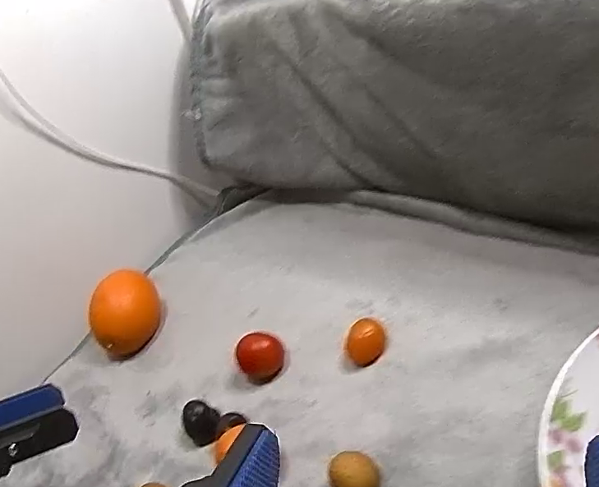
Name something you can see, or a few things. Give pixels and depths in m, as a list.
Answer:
- plate (598, 377): 0.198 m
- grey cushion (590, 73): 0.224 m

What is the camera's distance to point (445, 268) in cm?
33.8

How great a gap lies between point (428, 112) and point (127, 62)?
315 mm

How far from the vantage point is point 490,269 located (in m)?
0.319

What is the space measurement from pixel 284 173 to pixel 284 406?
24.1 cm

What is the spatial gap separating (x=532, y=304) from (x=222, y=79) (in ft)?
1.163

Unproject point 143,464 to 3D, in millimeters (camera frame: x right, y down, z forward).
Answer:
(-111, 139, 303)

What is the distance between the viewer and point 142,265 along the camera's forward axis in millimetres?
522

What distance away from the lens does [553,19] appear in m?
0.224

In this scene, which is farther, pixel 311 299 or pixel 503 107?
pixel 311 299

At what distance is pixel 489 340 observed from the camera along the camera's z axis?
0.894ft

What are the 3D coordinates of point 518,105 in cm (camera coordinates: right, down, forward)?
(12.4, -8.5, 27.1)

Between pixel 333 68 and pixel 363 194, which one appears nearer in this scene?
pixel 333 68

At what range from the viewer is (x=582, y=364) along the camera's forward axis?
20.1cm

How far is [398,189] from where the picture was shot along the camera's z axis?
16.16 inches

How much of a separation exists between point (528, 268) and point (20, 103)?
449 millimetres

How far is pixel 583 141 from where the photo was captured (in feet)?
0.823

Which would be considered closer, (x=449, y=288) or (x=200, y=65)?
(x=449, y=288)
